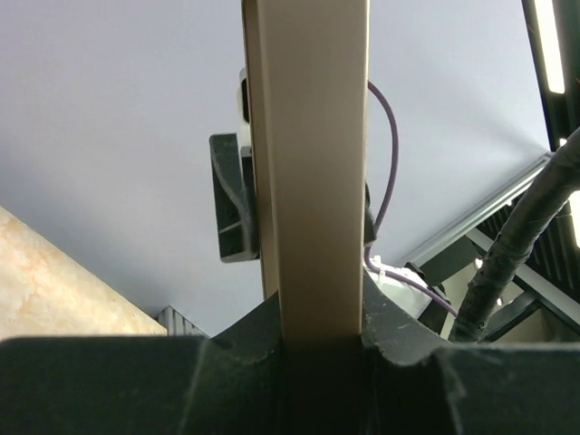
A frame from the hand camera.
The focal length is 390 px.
Question: For this image, determine the depth of pixel (556, 111). A rough figure will do.
Answer: 3053 mm

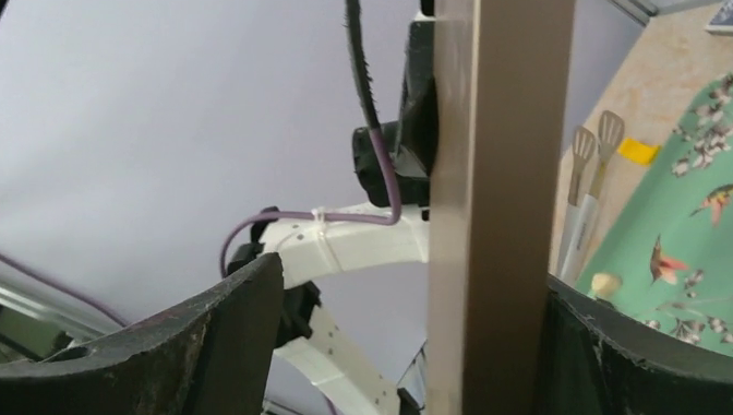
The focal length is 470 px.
Question: For this image, determine the depth of pixel (689, 157). A rough figure will do.
Answer: 527 mm

